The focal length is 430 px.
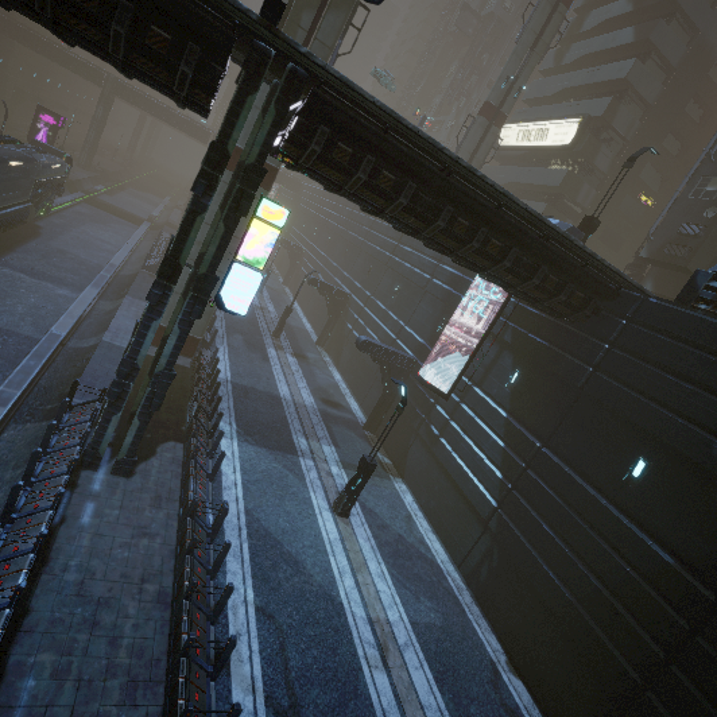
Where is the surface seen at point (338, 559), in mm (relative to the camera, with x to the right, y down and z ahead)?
(-671, 6485, 14375)

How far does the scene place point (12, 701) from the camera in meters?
7.35

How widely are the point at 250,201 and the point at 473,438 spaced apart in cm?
1311

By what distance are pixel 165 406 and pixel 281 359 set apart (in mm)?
11455

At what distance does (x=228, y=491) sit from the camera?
14504 mm

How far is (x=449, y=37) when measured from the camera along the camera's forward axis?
66589 millimetres

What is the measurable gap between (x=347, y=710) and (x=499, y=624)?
708 cm

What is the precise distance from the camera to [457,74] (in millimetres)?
58422

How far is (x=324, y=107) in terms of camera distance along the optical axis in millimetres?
9581

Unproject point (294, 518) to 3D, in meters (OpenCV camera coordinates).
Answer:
(-2.23, 5.42, 15.03)

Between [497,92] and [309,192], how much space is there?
31554 millimetres

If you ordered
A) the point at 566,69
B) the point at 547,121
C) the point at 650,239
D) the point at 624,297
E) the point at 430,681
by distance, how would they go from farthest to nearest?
1. the point at 566,69
2. the point at 547,121
3. the point at 650,239
4. the point at 624,297
5. the point at 430,681

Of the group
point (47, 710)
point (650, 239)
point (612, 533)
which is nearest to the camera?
point (47, 710)

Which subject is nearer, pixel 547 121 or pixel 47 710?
pixel 47 710

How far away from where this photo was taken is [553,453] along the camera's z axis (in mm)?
15496

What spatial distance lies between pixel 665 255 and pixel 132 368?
28511 mm

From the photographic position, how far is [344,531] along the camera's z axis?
15.7m

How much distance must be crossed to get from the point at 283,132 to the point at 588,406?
42.1 ft

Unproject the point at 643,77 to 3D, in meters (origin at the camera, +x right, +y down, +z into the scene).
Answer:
(22.20, -22.03, 33.35)

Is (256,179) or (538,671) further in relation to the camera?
(538,671)

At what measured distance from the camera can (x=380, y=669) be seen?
11669 millimetres

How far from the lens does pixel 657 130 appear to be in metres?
35.8

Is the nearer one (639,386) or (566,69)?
(639,386)
